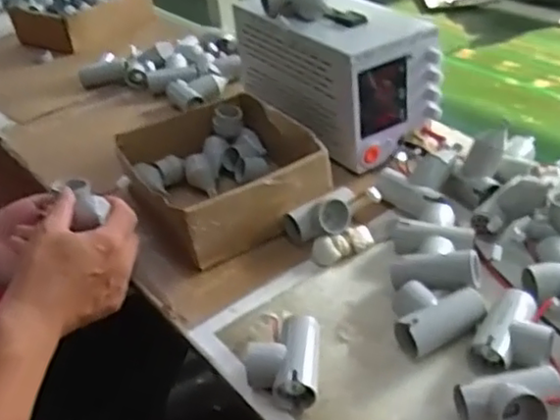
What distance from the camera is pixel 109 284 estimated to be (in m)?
0.571

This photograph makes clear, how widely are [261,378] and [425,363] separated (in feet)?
0.437

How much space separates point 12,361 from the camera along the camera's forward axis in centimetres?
50.7

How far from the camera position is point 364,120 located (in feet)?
2.390

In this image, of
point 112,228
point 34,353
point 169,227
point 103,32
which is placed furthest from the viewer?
point 103,32

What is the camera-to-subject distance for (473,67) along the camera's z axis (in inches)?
39.85

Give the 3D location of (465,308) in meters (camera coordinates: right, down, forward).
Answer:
(0.154, 0.082, 0.534)

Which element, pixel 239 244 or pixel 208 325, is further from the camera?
pixel 239 244

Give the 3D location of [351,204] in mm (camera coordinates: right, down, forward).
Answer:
(74, -6, 667)

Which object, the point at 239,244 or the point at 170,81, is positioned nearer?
the point at 239,244

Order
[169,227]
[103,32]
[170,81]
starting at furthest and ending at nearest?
[103,32], [170,81], [169,227]

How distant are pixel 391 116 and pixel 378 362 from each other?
0.323m

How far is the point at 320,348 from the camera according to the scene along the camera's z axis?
0.562 meters

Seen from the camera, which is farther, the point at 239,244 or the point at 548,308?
the point at 239,244

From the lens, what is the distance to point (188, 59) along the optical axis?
1053mm

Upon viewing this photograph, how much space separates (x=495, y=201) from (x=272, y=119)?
28.2cm

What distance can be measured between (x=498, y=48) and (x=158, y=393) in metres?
0.770

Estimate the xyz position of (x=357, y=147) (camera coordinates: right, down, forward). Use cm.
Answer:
(8.8, -7.1, 73.9)

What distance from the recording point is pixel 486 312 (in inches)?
21.38

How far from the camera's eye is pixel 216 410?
0.998 meters

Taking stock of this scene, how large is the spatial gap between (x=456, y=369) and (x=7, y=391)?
346 millimetres

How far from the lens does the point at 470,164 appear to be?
27.35 inches

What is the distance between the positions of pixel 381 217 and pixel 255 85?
0.989 feet
